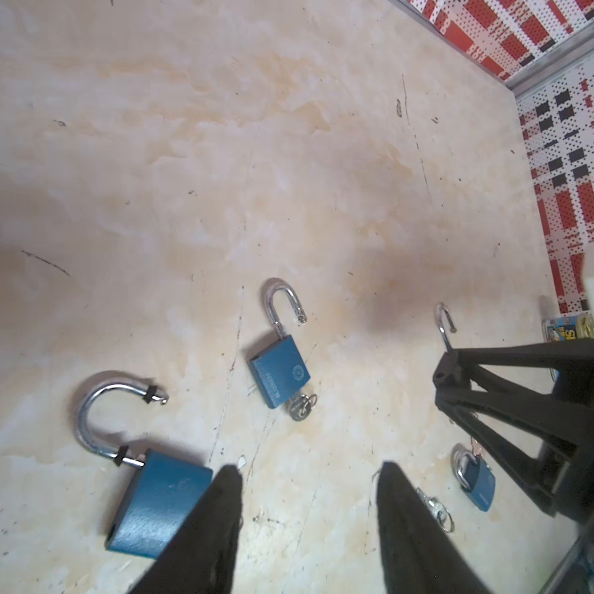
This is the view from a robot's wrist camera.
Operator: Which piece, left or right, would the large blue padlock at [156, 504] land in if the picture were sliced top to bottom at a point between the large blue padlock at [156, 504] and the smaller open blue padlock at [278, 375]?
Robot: left
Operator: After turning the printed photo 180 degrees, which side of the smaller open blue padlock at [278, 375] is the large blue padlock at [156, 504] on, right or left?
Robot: right
